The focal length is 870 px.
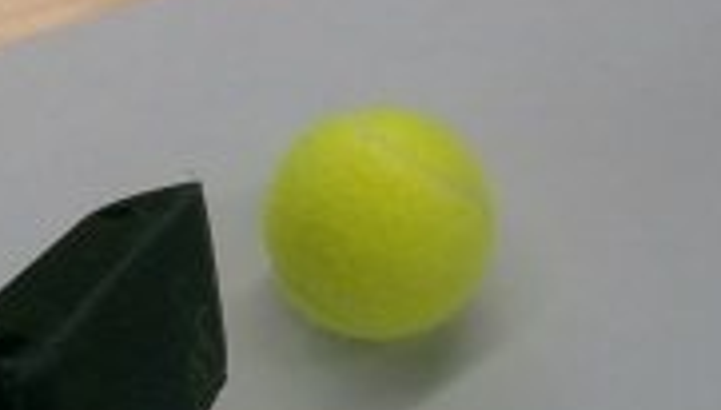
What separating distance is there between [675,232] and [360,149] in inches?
5.21

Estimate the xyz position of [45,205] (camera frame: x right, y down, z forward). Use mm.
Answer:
(-101, 1, 303)

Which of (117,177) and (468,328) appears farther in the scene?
(117,177)

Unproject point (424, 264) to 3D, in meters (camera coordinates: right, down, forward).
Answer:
(0.017, 0.016, 0.227)

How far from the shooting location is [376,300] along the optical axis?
22.9 centimetres

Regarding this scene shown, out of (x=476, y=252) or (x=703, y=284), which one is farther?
(x=703, y=284)

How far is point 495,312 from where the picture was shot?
27.4cm

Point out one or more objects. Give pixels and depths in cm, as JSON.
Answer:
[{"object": "ball", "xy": [380, 224], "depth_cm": 22.5}]

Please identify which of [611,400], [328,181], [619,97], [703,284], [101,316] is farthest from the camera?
[619,97]

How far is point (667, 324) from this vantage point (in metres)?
0.272

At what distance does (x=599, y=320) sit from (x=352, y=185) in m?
0.101

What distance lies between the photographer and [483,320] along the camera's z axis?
272mm

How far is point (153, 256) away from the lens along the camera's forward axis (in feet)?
0.301

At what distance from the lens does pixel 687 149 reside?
32.9 centimetres

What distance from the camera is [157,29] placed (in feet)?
1.205

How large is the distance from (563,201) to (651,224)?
33 mm

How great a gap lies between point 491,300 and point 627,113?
0.114m

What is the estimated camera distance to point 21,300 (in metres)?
0.081
